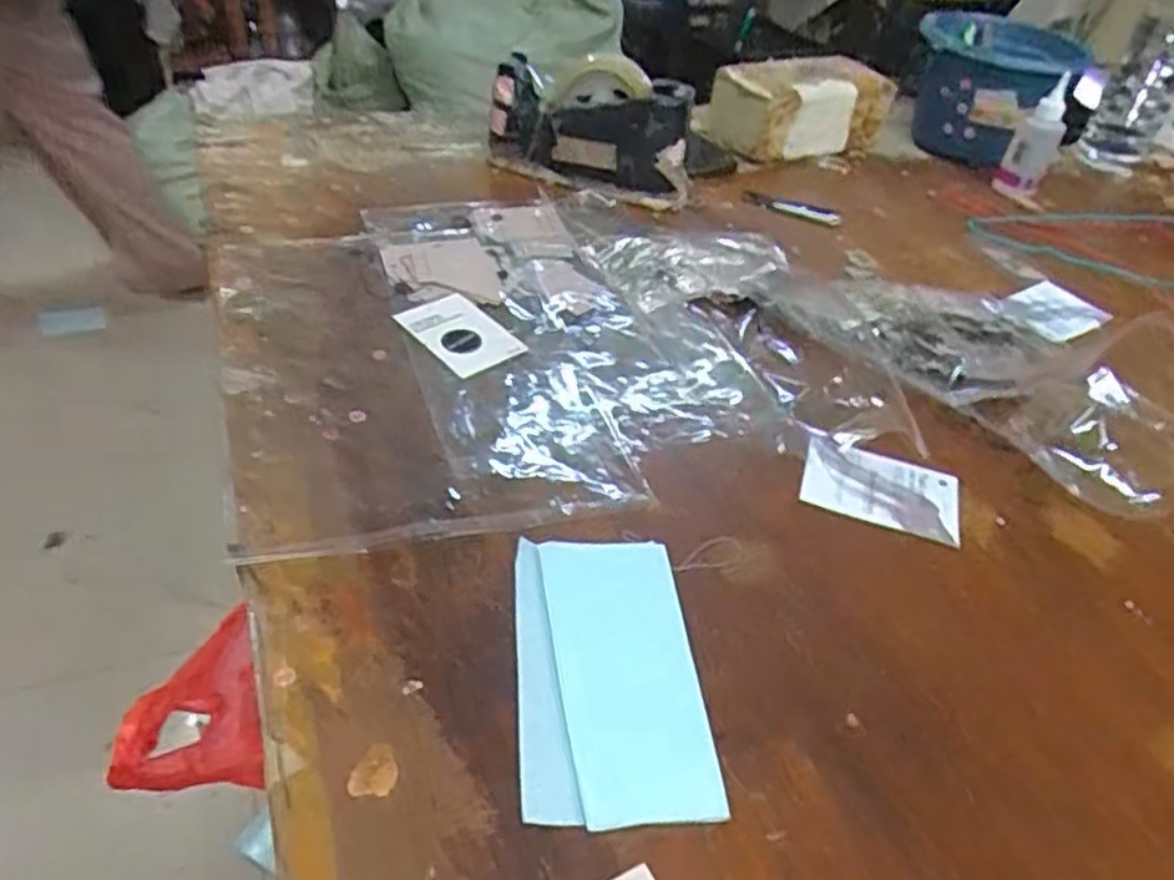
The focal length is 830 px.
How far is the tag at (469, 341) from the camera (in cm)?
62.9
